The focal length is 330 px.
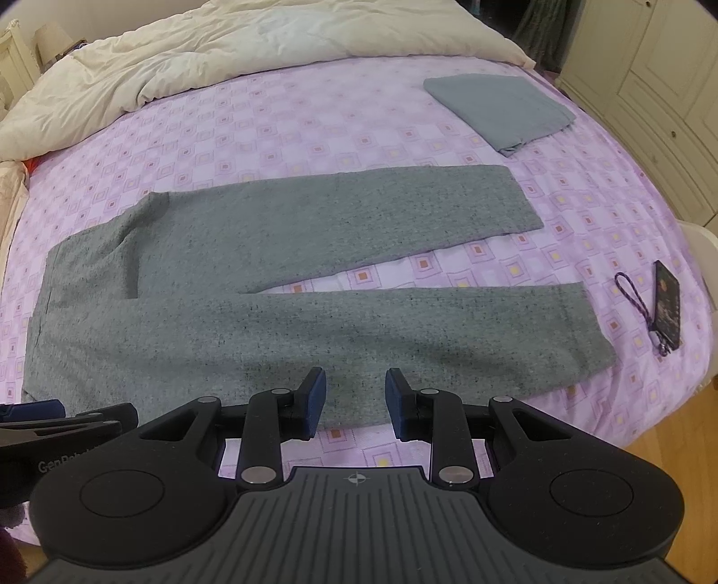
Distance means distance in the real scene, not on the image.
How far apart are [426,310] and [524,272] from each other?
151 mm

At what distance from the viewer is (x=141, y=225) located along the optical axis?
1.271 feet

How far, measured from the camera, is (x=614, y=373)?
31.5 centimetres

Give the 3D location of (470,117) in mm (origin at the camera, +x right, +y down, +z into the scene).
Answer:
(205, -325, 510)

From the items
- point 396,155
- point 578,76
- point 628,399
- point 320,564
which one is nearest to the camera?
point 320,564

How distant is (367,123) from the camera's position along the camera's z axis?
487 mm

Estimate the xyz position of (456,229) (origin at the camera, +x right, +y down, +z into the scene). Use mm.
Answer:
(124, -85, 392)

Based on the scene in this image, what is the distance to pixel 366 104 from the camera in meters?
0.514

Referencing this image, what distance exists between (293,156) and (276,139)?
0.059 metres

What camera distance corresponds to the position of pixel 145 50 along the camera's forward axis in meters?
0.566

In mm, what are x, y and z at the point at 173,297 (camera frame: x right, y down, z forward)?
(-203, -2, 335)

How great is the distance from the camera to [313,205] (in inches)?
15.83

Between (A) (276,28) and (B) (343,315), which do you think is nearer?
(B) (343,315)

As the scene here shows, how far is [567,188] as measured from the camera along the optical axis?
455mm

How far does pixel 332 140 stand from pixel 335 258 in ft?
0.718

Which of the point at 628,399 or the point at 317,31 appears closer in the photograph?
the point at 628,399

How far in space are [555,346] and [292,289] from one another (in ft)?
0.968

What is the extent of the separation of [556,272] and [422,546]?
42.8 centimetres

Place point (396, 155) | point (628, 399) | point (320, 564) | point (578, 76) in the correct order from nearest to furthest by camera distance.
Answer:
point (320, 564)
point (628, 399)
point (396, 155)
point (578, 76)

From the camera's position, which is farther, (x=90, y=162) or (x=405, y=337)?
(x=90, y=162)

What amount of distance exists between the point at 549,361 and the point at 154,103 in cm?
87.5

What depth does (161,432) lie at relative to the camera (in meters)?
0.067

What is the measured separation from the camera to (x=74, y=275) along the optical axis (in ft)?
1.110
